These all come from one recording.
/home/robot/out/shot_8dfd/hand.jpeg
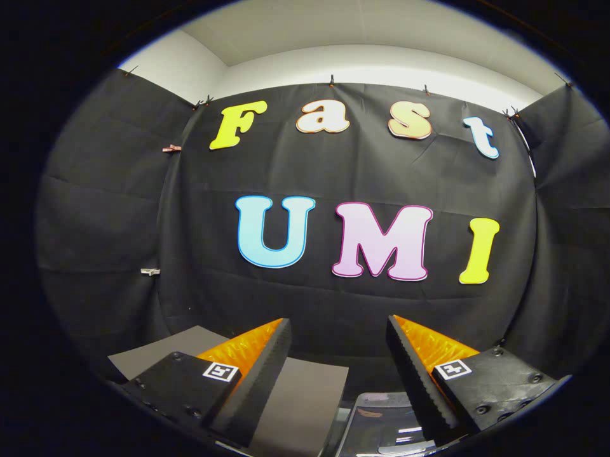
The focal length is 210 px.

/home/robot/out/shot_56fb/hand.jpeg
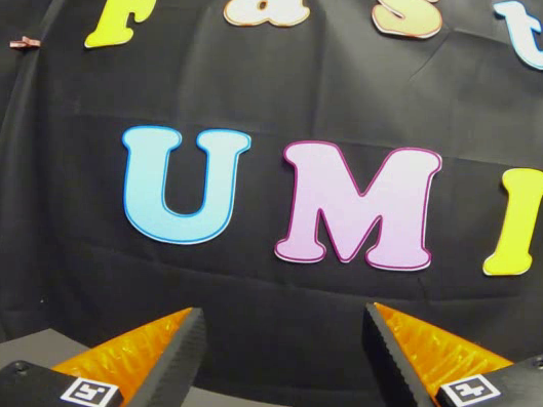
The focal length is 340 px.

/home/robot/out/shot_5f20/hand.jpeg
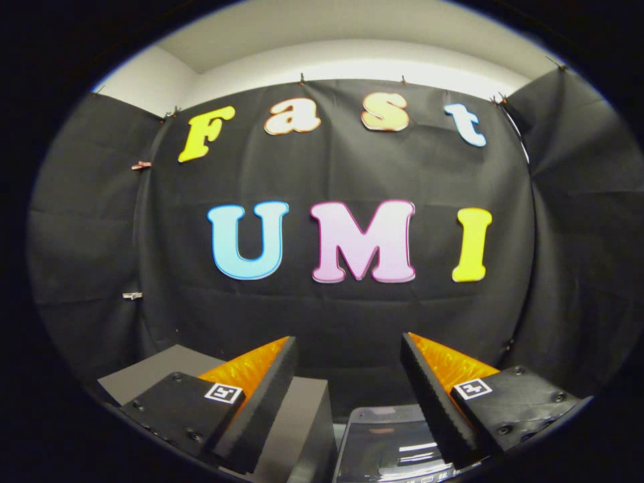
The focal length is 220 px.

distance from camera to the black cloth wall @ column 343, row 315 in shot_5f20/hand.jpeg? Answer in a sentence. It's about 74.1cm away.
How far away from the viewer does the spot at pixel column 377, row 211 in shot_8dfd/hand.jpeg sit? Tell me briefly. Roughly 71.3cm from the viewpoint.
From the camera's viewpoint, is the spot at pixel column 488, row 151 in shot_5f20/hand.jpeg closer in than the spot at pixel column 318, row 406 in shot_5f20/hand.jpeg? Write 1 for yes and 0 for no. 0
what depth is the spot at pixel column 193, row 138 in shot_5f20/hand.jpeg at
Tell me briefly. 78.4cm.
